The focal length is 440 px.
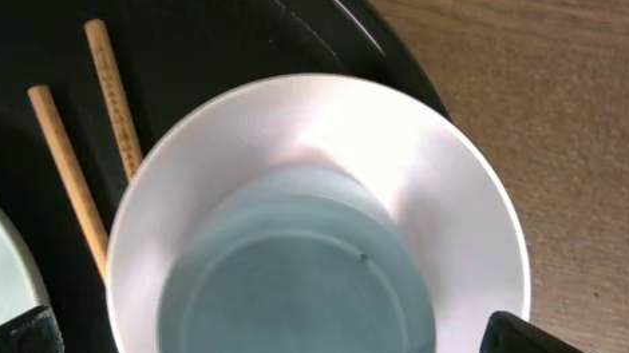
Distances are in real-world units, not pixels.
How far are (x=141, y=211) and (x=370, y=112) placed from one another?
0.08 m

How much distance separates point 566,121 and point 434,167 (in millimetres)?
80

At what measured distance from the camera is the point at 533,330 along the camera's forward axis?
8.6cm

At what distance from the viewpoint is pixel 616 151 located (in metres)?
0.18

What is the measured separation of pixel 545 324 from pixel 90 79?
20.7cm

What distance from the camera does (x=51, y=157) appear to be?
171 millimetres

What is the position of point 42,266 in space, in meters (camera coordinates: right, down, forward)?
(-0.114, 0.038, 0.170)

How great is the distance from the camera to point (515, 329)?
8.9 cm

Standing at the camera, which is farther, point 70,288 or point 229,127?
point 70,288

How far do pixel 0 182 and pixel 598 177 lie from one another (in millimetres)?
243

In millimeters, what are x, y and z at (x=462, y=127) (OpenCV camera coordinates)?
(58, -19, 179)

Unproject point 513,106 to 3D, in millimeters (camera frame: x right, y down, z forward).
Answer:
(78, -28, 180)

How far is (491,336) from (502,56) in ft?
0.40

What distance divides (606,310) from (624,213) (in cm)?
3.8

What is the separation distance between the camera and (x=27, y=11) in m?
0.17

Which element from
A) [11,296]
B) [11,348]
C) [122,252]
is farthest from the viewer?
[11,296]

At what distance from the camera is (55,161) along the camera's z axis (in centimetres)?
17.1

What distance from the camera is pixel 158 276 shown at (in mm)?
136

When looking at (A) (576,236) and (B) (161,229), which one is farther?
(A) (576,236)

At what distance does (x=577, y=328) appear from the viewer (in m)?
0.18

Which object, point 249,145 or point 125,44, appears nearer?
point 249,145

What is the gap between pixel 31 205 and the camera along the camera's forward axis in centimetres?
17.0

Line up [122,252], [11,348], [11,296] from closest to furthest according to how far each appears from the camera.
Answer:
[11,348] < [122,252] < [11,296]
